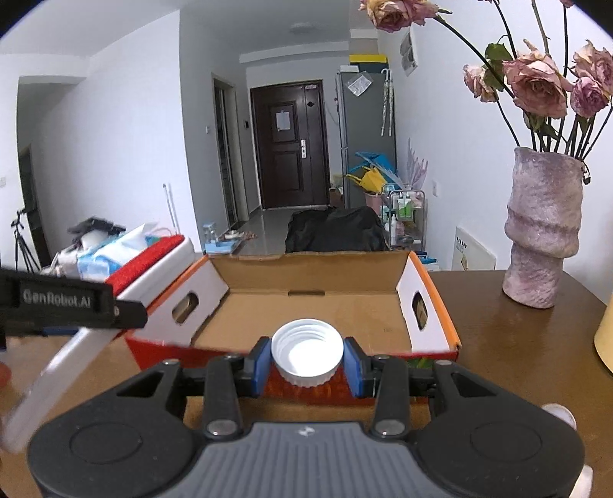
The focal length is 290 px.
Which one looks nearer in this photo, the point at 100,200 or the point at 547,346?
the point at 547,346

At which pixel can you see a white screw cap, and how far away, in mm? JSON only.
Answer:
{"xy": [307, 351], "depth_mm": 138}

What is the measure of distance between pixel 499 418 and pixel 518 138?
0.983m

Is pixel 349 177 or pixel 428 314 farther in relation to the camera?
pixel 349 177

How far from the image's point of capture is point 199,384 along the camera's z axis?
0.286 feet

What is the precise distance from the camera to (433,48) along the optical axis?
1.104 m

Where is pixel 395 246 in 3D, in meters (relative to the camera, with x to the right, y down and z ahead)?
(0.603, -0.209, 1.899)

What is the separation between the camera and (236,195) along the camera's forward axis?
148.23 inches

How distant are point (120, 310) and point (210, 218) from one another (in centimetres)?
304.2

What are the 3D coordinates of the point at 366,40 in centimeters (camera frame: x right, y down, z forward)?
(71.0, -289.1, 254.5)

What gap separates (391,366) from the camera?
90 millimetres

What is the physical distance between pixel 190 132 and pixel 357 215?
201.0cm

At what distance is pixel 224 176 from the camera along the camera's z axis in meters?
3.356

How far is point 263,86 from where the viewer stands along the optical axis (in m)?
3.780

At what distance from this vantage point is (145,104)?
6.780 feet

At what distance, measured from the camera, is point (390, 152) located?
2599 mm

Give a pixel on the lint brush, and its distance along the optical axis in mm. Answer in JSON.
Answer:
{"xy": [149, 272], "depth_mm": 187}

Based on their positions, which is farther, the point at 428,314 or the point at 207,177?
the point at 207,177

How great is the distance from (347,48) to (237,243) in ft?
11.056
